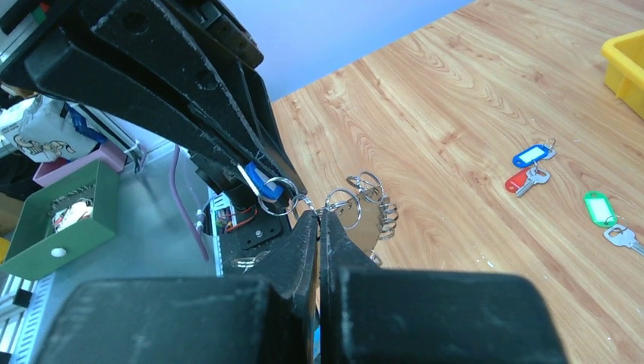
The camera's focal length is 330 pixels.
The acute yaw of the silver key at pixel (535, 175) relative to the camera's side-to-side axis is 38 deg.
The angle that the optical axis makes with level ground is 48 deg.
